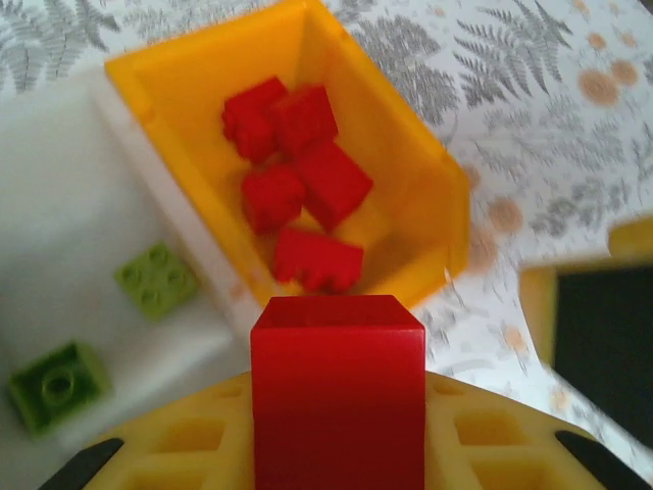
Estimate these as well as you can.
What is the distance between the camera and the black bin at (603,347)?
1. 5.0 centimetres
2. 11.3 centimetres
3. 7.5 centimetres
2
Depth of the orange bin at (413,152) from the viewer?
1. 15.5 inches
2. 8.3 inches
2
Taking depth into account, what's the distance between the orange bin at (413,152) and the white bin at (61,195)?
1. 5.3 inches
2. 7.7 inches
2
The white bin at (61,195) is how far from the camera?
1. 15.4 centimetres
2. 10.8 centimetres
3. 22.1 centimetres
3
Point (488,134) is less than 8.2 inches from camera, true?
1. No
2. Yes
1
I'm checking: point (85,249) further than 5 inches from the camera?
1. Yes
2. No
1
